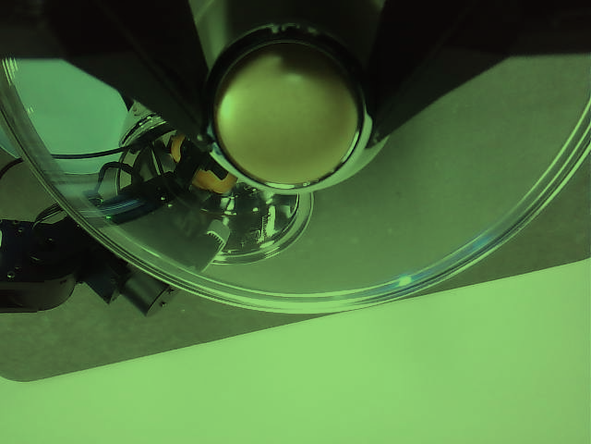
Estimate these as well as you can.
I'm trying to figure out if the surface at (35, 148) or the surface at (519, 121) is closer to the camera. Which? surface at (35, 148)
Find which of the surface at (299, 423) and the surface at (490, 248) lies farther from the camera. surface at (299, 423)
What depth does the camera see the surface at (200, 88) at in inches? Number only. 4.3
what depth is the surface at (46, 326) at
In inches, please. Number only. 36.4
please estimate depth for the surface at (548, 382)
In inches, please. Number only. 26.5
